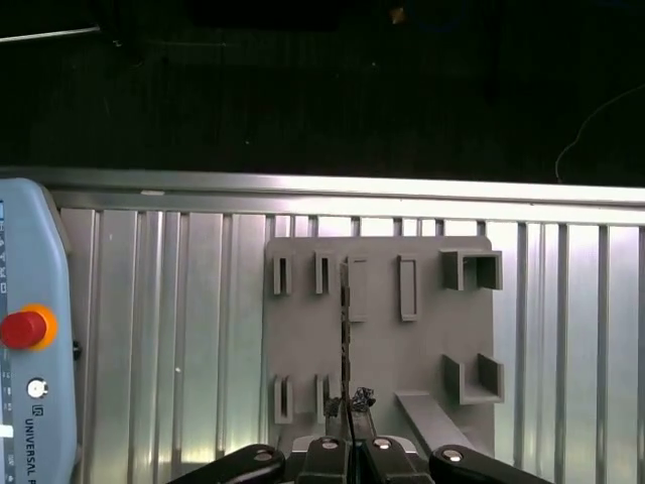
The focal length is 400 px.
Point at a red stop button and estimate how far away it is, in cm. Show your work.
Location: (23, 330)
Edges: (23, 312), (23, 348)
Size in the image = 348 − 312 = 36 px
Actual size ≈ 2.8 cm
Depth = focal length × actual size / size in the image = 400 × 2.8 / 36 = 31.1 cm
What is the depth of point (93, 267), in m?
0.364
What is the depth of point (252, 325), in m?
0.365
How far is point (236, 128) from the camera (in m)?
1.180
